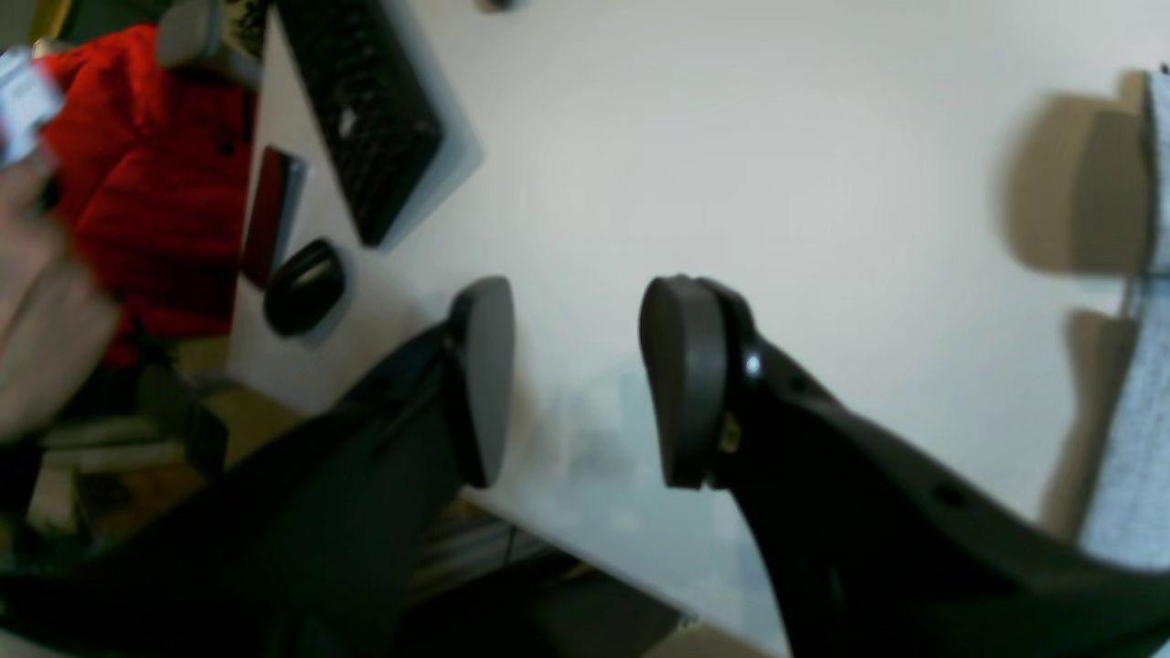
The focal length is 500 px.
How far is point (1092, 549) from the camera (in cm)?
16.5
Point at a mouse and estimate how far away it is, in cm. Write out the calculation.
Pixel: (303, 286)
Edges: (281, 266), (328, 313)
Size in the image = sqrt((328 - 281)**2 + (313 - 266)**2) = 66 px
Real size ~ 5.7 cm
Distance from the camera = focal length * real size / size in the image = 500 * 5.7 / 66 = 43.2 cm
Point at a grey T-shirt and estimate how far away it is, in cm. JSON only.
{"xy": [1132, 412], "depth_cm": 16.4}
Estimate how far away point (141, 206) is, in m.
0.80
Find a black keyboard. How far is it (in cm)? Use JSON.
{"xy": [360, 111], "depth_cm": 37.9}
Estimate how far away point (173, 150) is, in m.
0.82
